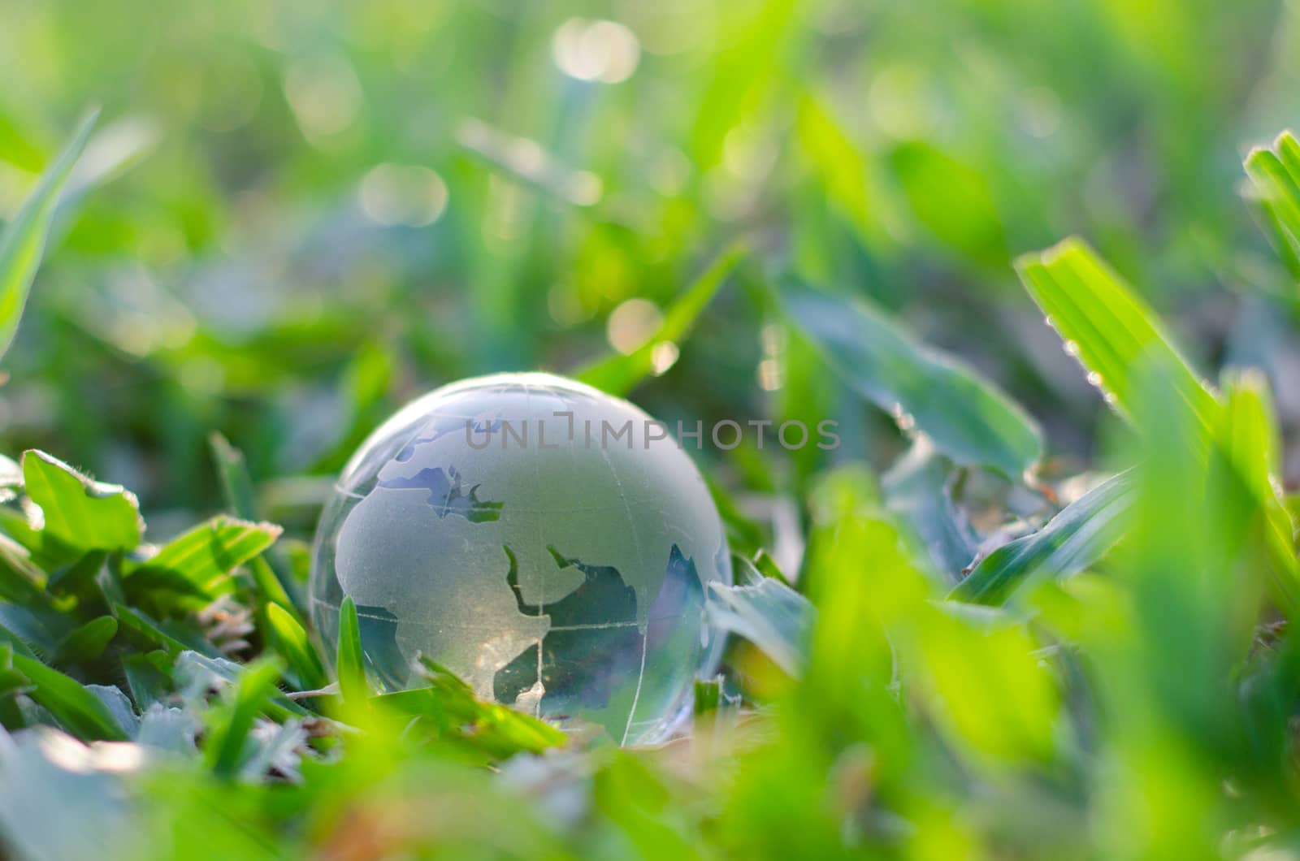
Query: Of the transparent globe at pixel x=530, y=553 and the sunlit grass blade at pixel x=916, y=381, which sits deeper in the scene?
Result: The sunlit grass blade
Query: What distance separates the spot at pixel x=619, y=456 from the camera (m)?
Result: 0.222 m
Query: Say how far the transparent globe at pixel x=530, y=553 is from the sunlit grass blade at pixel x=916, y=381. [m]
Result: 0.076 m
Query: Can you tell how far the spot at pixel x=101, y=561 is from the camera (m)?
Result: 0.226 m
